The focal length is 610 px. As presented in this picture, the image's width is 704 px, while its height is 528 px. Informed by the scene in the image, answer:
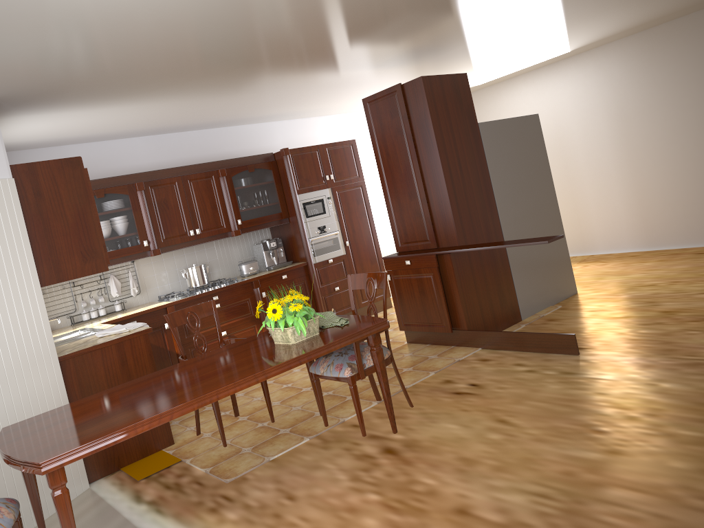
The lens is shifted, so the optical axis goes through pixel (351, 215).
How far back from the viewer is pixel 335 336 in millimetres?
2822

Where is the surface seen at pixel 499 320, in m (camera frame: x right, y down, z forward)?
(1.23, 0.87, 5.07)

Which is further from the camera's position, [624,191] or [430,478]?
[624,191]

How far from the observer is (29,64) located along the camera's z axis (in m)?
3.25

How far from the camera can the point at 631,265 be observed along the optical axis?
6530 millimetres

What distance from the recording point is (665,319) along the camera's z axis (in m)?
4.43

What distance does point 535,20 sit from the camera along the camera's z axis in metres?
4.99

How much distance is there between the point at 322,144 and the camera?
6.79 metres

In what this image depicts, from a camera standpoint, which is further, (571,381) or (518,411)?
(571,381)

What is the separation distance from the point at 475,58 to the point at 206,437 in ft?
14.0

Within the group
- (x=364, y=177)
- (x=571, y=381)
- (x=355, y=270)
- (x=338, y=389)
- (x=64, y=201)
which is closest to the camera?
(x=571, y=381)

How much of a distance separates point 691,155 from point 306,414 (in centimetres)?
508

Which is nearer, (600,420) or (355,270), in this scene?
(600,420)

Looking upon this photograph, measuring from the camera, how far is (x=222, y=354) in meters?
3.00

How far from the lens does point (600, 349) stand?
4105 mm

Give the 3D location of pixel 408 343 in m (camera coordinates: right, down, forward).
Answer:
(0.50, 1.13, 5.38)

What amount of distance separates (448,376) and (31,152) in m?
4.14

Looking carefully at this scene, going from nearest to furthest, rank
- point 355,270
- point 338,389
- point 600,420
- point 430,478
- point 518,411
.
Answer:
point 430,478, point 600,420, point 518,411, point 338,389, point 355,270

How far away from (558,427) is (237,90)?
3.49 metres

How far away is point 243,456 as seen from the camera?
3.65 meters

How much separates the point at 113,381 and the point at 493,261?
10.0 feet

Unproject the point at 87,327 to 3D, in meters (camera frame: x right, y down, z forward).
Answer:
(-2.16, 0.92, 4.96)

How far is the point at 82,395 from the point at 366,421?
5.88 feet
